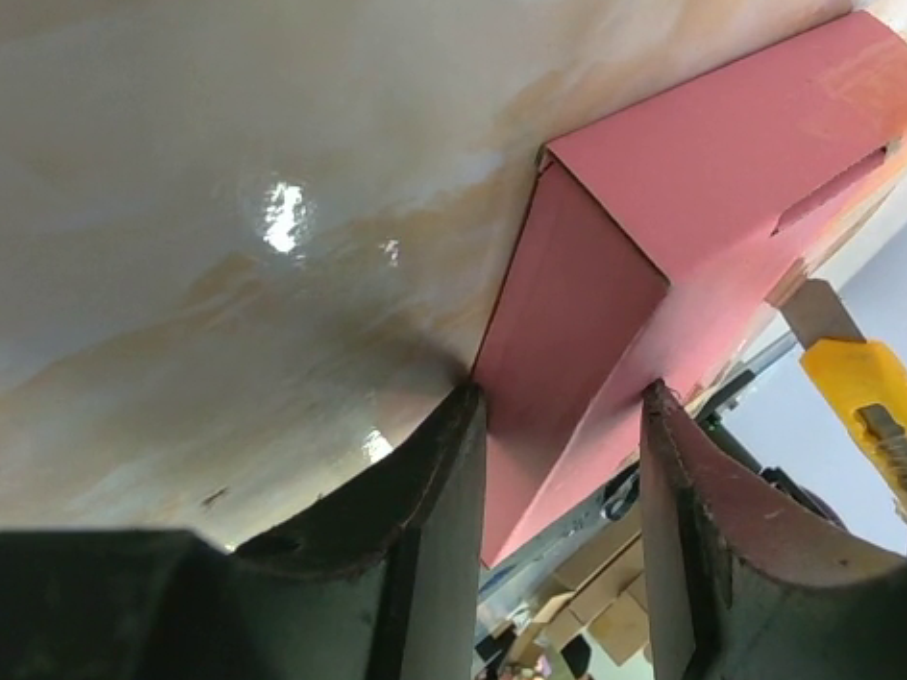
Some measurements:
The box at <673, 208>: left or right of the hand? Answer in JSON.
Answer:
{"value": "right"}
